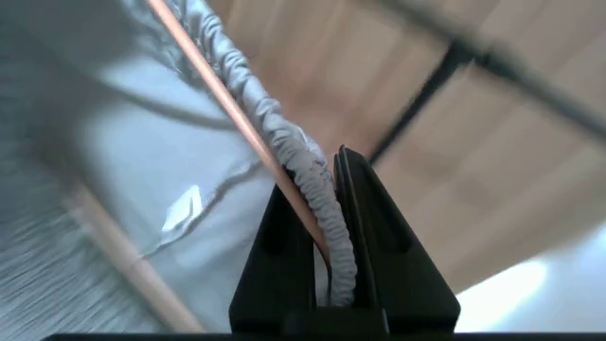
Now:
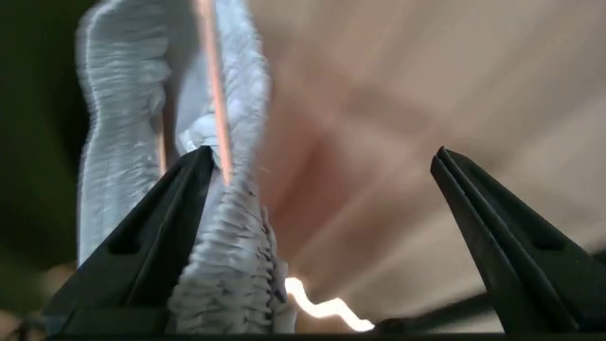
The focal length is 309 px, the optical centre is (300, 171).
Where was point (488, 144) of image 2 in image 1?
[383, 106]
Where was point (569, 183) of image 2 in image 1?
[438, 135]
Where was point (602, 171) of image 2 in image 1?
[454, 124]
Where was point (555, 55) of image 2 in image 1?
[408, 41]
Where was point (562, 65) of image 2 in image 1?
[413, 48]
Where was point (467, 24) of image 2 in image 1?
[357, 20]
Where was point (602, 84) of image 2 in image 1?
[437, 60]
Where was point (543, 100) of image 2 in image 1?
[409, 72]
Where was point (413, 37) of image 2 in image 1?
[327, 28]
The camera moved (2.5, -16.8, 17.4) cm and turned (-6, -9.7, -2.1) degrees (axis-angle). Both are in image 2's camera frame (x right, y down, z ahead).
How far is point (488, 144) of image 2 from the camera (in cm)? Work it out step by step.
In image 1: (383, 106)
Lens distortion: small
With the camera's turn undone = (383, 106) rotated by (6, 9.7, 2.1) degrees = (449, 70)
Parallax in y = 70 - 144 = -74 px
Pixels from centre = 70 - 171 = -101 px
Depth = (focal length * move down - pixels from centre * move ahead) / parallax = (309 * (-16.8) - (-101) * 17.4) / (-74) = (-5191.2 - (-1757.4)) / (-74) = -3433.8 / (-74) = 46.4 cm
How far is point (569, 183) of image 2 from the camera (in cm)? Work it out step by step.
In image 1: (438, 135)
Lens distortion: small
With the camera's turn undone = (438, 135) rotated by (6, 9.7, 2.1) degrees = (512, 103)
Parallax in y = 103 - 183 = -80 px
Pixels from centre = 103 - 171 = -68 px
Depth = (focal length * move down - pixels from centre * move ahead) / parallax = (309 * (-16.8) - (-68) * 17.4) / (-80) = (-5191.2 - (-1183.2)) / (-80) = -4008 / (-80) = 50.1 cm
